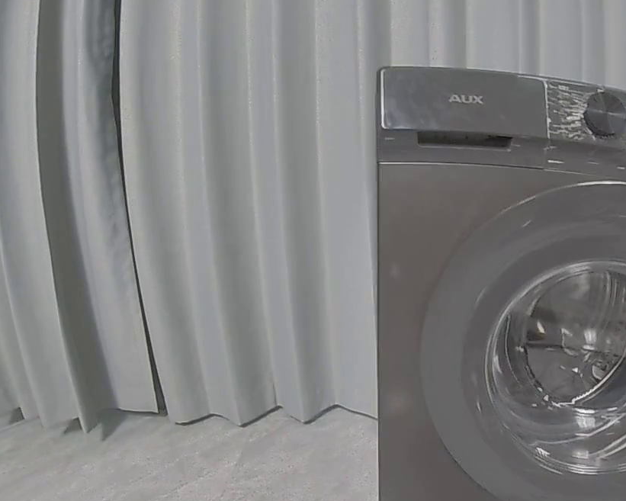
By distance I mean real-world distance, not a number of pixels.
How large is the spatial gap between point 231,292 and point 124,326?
1.211 feet

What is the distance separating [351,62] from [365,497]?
1074mm

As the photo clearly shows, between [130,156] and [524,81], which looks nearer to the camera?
[524,81]

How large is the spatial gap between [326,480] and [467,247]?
0.719 metres

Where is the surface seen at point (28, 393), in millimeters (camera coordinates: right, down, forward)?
(-966, 409, 1131)

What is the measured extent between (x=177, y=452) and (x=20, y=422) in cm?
77.5

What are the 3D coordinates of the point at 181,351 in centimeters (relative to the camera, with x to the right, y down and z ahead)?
(-40.7, 29.3, 117.2)

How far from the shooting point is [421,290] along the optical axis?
524mm

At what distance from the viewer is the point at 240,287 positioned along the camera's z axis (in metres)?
1.139

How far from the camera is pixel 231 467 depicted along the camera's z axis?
0.952 metres

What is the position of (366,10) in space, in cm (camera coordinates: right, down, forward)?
(11.4, -61.1, 96.2)

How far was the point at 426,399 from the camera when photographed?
1.673ft

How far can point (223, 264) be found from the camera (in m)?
1.106

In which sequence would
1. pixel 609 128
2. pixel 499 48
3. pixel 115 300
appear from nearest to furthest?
1. pixel 609 128
2. pixel 499 48
3. pixel 115 300

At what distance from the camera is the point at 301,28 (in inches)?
40.70

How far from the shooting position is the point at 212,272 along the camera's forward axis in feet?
3.622

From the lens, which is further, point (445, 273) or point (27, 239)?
point (27, 239)

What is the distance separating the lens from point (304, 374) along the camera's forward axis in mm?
1132

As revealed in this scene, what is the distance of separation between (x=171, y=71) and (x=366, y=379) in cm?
103.5

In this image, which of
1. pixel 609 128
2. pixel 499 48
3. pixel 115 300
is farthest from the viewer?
pixel 115 300

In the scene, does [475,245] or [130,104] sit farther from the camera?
[130,104]

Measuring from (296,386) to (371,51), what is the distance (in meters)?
0.942

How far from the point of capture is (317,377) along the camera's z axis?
115.5 centimetres
